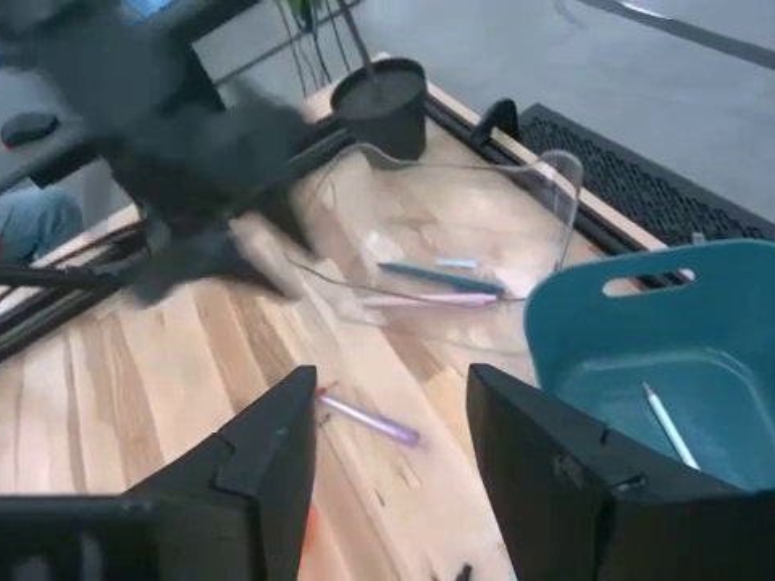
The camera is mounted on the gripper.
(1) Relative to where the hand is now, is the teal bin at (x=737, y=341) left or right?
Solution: right
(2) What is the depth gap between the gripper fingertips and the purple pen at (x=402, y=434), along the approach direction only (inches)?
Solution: 11.8
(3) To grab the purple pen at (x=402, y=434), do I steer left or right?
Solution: right
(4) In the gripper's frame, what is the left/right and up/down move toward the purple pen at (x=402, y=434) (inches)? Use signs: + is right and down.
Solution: [1.7, 9.0]
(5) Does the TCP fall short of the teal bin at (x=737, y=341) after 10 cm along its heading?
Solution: Yes
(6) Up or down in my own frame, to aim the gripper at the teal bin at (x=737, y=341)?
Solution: down
